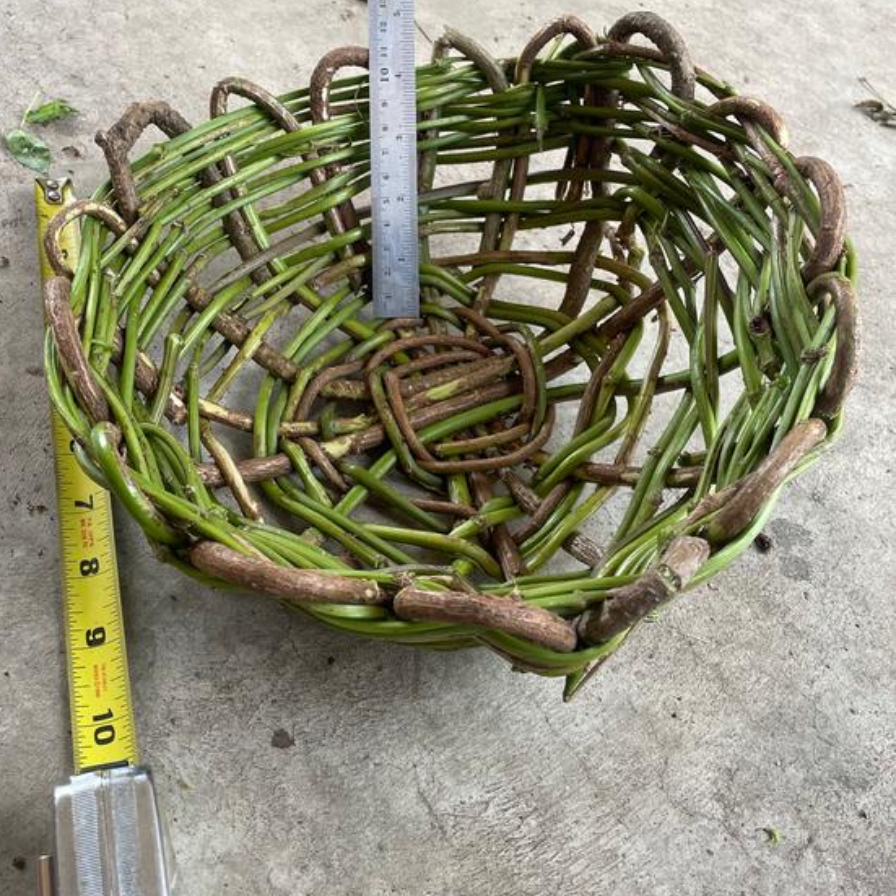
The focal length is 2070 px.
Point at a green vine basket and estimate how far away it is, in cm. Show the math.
Position in the image: (508, 371)
Opposite edges: (52, 371), (852, 313)
Size in the image = √((852 − 52)² + (371 − 313)²) = 802 px
Actual size ≈ 31.4 cm
Distance = focal length × actual size / size in the image = 2070 × 31.4 / 802 = 81.0 cm
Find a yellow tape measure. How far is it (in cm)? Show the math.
Position in the image: (88, 568)
Opposite edges: (49, 182), (108, 763)
Size in the image = √((108 − 49)² + (763 − 182)²) = 584 px
Actual size ≈ 21.0 cm
Distance = focal length × actual size / size in the image = 2070 × 21.0 / 584 = 74.4 cm
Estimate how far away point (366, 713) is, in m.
0.736
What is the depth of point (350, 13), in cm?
107.4
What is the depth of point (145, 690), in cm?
73.6
